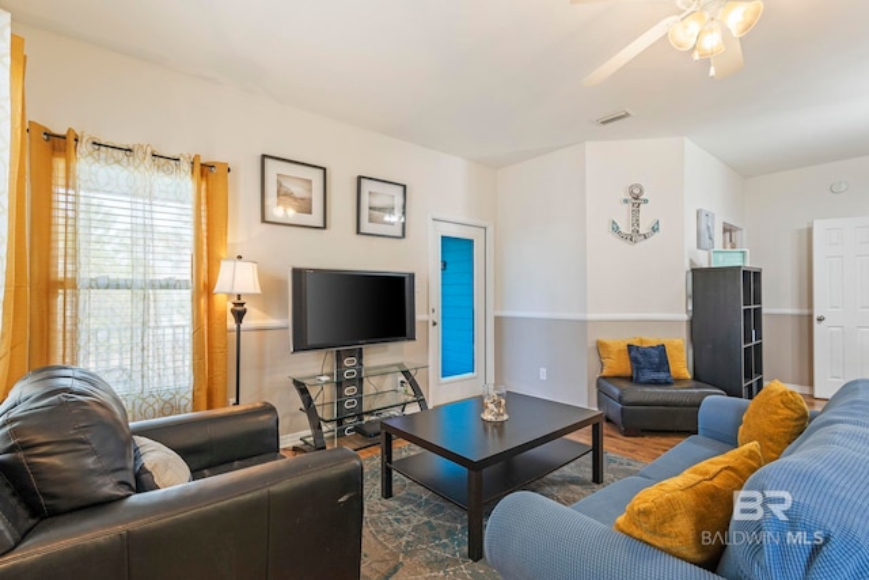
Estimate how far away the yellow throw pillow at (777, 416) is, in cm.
152.4
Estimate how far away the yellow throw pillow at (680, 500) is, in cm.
94.0
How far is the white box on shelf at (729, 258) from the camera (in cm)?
386.3
